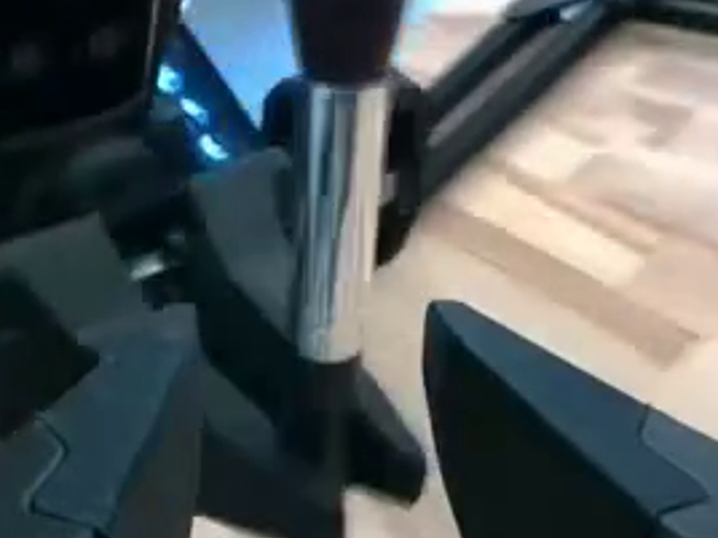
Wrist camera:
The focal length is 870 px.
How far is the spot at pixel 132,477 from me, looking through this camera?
0.064 metres
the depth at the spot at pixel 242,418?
0.159 metres
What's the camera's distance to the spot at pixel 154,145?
0.207 metres
